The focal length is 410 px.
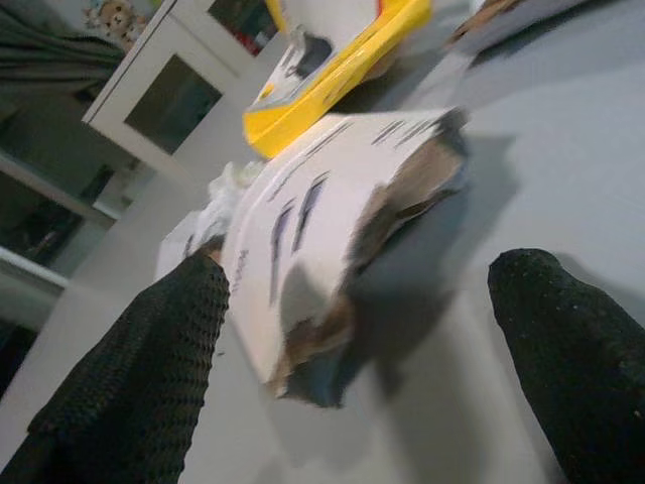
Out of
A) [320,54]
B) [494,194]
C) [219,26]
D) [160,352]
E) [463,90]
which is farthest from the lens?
[219,26]

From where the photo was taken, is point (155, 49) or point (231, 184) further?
point (155, 49)

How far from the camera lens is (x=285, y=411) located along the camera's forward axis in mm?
134

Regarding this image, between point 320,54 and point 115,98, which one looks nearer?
point 320,54

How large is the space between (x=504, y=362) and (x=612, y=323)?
3.2 centimetres

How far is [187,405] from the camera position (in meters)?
0.08

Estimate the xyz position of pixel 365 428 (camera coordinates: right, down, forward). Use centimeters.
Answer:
(1.1, 4.9, 11.0)

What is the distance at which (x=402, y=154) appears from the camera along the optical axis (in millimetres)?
107

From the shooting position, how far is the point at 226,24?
37.75 inches

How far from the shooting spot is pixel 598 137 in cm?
10.7

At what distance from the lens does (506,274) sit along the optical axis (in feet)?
0.29

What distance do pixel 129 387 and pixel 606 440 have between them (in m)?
0.07

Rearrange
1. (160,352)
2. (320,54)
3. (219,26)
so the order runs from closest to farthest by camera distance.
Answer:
(160,352) < (320,54) < (219,26)

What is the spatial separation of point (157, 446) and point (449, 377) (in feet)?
0.22

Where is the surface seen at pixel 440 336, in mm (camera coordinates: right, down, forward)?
(31, 24, 109)

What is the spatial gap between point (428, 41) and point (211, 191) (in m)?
0.15

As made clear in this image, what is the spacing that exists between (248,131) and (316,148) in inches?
2.25

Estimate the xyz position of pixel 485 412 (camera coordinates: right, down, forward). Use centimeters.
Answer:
(3.5, 3.6, 8.9)

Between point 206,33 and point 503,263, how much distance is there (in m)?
1.05

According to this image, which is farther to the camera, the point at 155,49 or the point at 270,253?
the point at 155,49

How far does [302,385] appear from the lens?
0.12 metres

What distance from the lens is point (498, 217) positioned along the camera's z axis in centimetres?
11.6

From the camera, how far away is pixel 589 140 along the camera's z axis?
10.8cm
